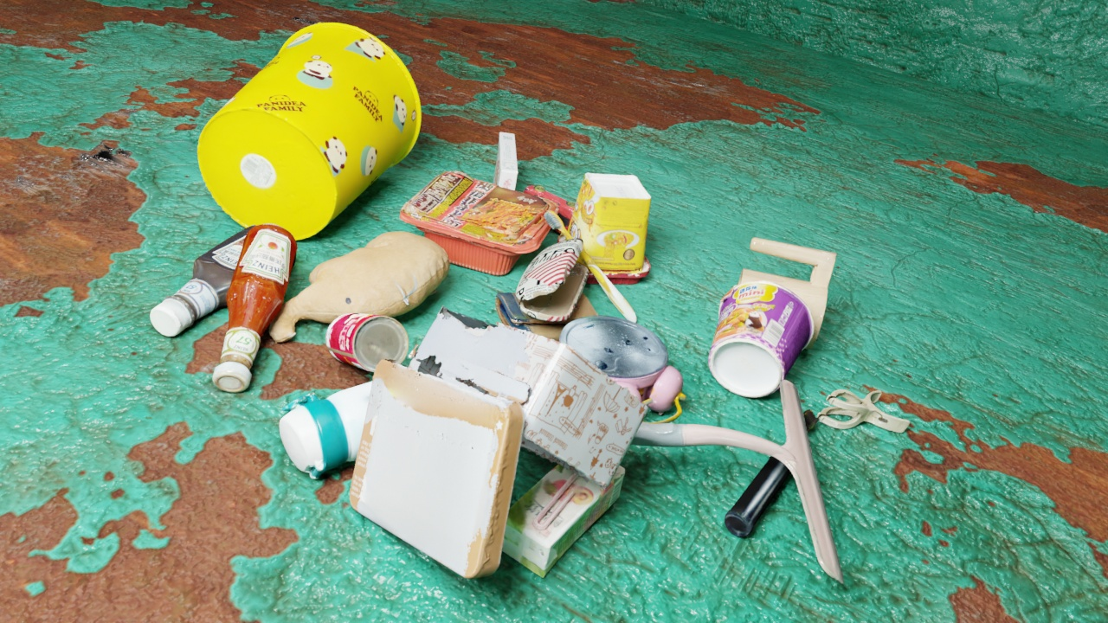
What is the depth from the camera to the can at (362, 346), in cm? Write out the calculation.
Opposite edges: (325, 342), (409, 342)
Physical size parallel to the image plane ≈ 8.2 cm
Size in pixels = 409 − 325 = 84 px
Focal length ≈ 790 px
Depth = focal length × physical size ÷ size in pixels = 790 × 8.2 ÷ 84 = 77.1 cm
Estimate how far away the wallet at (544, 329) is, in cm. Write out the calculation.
Opposite edges: (500, 322), (598, 314)
Physical size parallel to the image plane ≈ 11.7 cm
Size in pixels = √((598 − 500)² + (322 − 314)²) = 98 px
Depth = focal length × physical size ÷ size in pixels = 790 × 11.7 ÷ 98 = 94.3 cm
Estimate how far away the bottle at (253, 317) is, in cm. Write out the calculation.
Opposite edges: (277, 226), (225, 391)
Physical size parallel to the image plane ≈ 18.1 cm
Size in pixels = √((277 − 225)² + (391 − 226)²) = 173 px
Depth = focal length × physical size ÷ size in pixels = 790 × 18.1 ÷ 173 = 82.7 cm
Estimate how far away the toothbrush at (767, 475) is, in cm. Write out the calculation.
Opposite edges: (814, 414), (731, 533)
Physical size parallel to the image plane ≈ 14.4 cm
Size in pixels = √((814 − 731)² + (533 − 414)²) = 145 px
Depth = focal length × physical size ÷ size in pixels = 790 × 14.4 ÷ 145 = 78.5 cm
